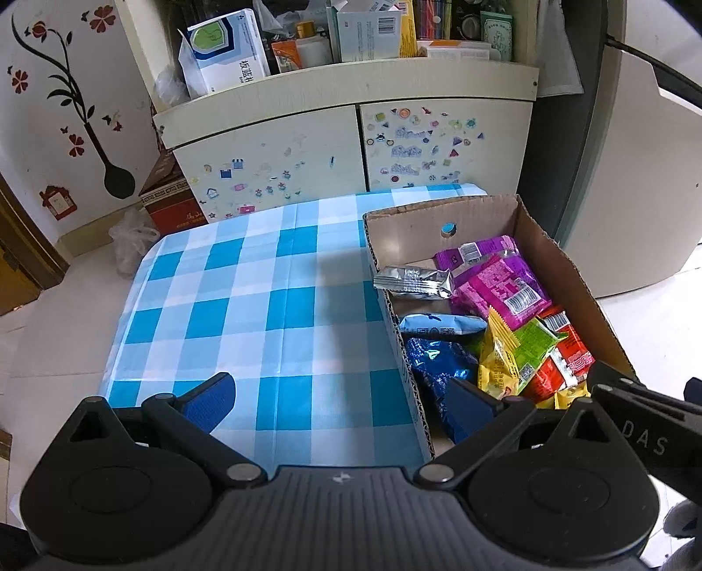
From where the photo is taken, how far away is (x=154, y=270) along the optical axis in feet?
1.49

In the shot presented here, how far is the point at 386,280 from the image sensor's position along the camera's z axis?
276 millimetres

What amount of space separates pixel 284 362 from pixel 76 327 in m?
0.95

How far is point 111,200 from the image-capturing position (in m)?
0.91

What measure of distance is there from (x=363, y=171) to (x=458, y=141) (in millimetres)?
149

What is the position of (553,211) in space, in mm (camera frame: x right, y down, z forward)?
(387, -166, 487)

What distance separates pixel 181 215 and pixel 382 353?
59.2 centimetres

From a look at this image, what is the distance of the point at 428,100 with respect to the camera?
0.36m

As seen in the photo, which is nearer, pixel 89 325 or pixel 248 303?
pixel 248 303

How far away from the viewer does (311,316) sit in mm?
353

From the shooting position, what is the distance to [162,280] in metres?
0.44

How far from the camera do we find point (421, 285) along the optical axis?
26.9 cm

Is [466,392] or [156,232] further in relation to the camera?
[156,232]

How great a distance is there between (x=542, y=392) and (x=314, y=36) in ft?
1.56

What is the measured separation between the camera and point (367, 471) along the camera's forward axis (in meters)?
0.06

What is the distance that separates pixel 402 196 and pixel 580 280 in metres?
0.28

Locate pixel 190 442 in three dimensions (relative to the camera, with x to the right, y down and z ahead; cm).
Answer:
(-3.7, 3.5, 6.9)

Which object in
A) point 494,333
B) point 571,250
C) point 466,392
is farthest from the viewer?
point 571,250

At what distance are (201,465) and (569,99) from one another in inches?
23.36

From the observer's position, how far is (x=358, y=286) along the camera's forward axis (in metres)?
0.37

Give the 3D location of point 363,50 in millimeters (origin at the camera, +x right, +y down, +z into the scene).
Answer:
(27, -307, 311)

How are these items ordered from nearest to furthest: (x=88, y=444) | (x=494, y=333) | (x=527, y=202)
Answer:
(x=88, y=444) → (x=494, y=333) → (x=527, y=202)

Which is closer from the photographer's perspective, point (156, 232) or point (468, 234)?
point (468, 234)
